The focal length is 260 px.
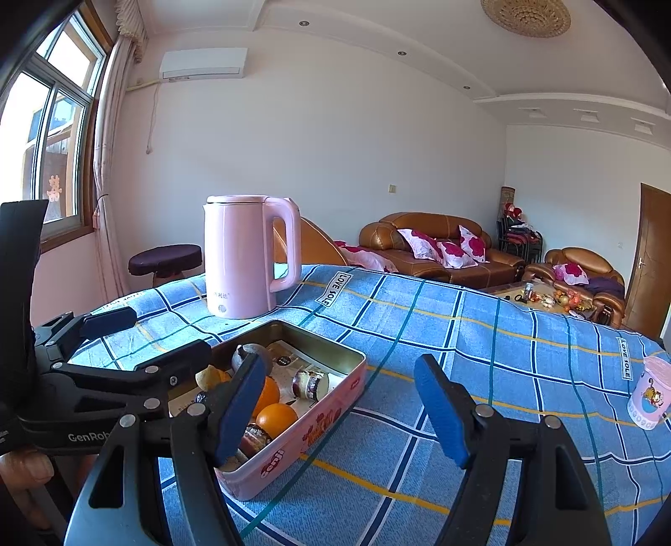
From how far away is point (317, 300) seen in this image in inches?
19.37

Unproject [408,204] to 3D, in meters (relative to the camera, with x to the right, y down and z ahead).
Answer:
(0.835, -1.004, 2.873)

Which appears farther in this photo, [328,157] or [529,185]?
[529,185]

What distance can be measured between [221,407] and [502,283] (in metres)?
3.207

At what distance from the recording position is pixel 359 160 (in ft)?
8.022

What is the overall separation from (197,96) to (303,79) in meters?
1.033

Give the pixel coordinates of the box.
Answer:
[318,424]

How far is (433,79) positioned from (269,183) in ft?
8.883

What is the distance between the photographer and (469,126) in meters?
2.920

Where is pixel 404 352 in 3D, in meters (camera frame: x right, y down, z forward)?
(0.096, 0.092, 0.361)

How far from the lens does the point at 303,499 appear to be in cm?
15.2

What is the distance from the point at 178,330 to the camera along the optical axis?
0.373m

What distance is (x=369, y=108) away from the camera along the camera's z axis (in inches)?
89.95

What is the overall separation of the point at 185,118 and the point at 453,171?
3260 millimetres

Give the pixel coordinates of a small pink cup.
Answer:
[648, 397]

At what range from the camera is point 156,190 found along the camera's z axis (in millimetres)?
1698

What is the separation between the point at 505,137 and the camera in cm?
333.1

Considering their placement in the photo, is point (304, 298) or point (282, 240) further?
point (282, 240)

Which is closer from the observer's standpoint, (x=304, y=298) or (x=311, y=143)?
(x=304, y=298)
